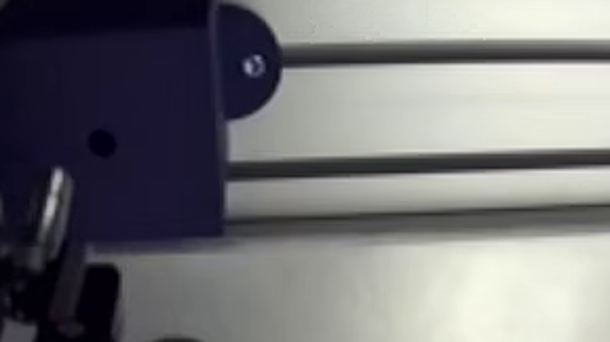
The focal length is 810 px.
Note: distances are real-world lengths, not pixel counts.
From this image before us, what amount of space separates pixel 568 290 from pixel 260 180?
15.6 cm

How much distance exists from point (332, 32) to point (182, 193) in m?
0.094

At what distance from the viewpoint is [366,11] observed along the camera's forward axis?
0.307 m

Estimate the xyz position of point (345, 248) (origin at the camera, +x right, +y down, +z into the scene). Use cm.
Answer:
(1.7, 3.3, 35.0)

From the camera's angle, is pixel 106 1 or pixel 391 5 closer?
pixel 106 1

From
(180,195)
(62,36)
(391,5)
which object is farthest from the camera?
(391,5)

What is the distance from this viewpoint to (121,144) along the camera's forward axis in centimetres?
24.9

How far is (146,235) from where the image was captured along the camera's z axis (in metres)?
0.264

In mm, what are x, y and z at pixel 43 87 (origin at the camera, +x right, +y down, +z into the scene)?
(-79, -26, 238)

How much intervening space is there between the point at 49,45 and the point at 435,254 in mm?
196

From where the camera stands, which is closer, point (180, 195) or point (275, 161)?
point (180, 195)

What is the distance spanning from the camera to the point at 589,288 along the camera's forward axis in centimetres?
36.8

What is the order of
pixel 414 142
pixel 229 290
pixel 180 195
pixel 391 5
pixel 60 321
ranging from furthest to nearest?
1. pixel 229 290
2. pixel 414 142
3. pixel 391 5
4. pixel 180 195
5. pixel 60 321

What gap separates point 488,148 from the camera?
1.113 feet

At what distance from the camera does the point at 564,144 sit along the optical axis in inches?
13.41

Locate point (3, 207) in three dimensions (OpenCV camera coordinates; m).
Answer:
(-0.100, 0.012, 0.256)

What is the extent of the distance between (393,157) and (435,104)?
0.031 meters

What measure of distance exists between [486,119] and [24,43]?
7.48 inches

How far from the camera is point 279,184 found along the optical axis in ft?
1.122

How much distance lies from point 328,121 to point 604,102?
122mm

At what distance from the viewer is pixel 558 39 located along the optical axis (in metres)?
0.317

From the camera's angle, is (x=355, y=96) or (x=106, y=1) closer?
(x=106, y=1)

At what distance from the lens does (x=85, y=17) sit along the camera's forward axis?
0.246 metres
